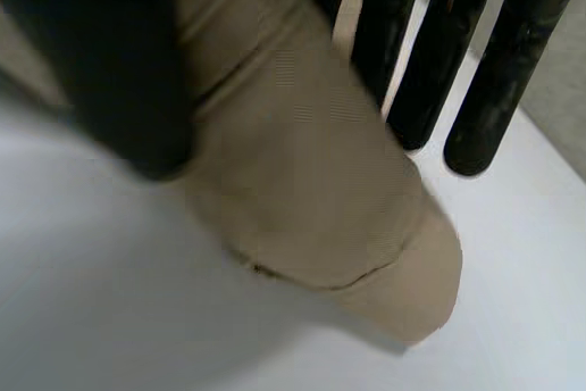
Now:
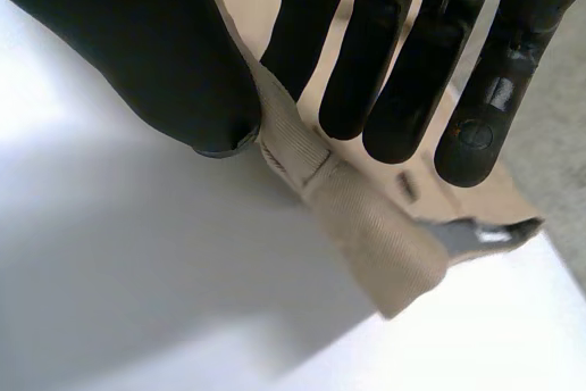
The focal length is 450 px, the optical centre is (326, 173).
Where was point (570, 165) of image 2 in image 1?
out of view
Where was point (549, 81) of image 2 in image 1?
out of view
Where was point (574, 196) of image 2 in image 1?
out of view
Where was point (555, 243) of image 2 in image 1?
out of view
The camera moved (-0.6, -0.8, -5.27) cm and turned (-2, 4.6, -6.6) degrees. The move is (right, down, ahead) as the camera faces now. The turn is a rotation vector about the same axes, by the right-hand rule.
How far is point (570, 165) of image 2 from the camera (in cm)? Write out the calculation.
Match in image 1: out of view, so can't triangulate
Depth ≈ 52.0 cm
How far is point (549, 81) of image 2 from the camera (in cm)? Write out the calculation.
Match in image 1: out of view, so can't triangulate
Depth ≈ 52.9 cm
